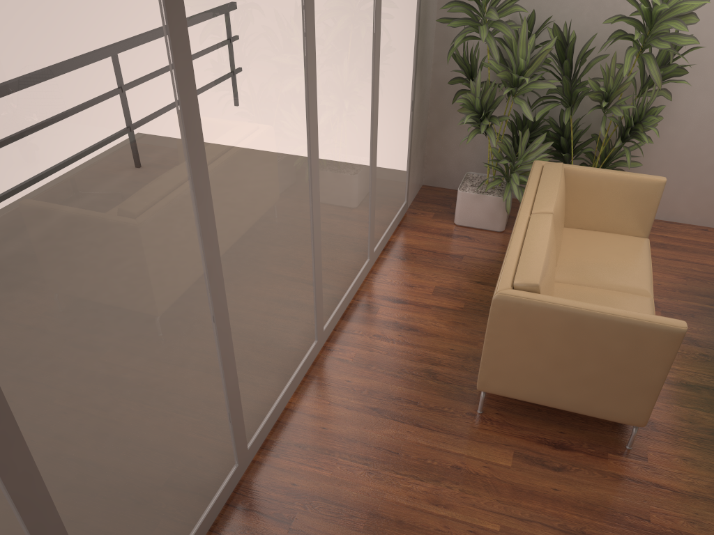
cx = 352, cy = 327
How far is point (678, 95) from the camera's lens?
4.71 meters

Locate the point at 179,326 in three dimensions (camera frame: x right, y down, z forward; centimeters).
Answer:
(-62, 0, 220)

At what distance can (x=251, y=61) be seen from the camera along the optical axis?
2301mm

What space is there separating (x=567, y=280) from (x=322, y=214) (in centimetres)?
158

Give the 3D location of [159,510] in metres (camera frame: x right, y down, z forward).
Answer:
(-0.73, 0.70, 2.34)

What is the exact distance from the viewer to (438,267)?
4.65 metres

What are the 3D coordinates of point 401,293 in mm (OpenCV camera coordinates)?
(351, -238, 4362)

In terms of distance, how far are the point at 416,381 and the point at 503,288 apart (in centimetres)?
90

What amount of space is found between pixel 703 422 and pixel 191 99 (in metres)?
3.08

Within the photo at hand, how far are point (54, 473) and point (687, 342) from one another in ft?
12.2

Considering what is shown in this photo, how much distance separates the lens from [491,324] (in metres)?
3.04

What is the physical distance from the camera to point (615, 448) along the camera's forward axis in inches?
127

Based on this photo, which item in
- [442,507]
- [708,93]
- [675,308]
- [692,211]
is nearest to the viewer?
[442,507]

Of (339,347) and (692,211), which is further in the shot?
(692,211)

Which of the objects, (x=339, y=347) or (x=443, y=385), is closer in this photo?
(x=443, y=385)

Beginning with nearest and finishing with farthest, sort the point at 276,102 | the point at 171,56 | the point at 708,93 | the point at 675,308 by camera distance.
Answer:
the point at 171,56 < the point at 276,102 < the point at 675,308 < the point at 708,93

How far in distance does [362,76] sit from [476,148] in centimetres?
220

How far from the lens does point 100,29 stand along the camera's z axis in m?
1.56

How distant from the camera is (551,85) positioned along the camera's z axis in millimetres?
4128

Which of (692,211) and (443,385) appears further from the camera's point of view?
(692,211)

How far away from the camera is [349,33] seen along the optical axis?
3203 millimetres

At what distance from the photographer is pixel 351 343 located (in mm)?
3903

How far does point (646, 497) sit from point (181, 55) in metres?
2.77
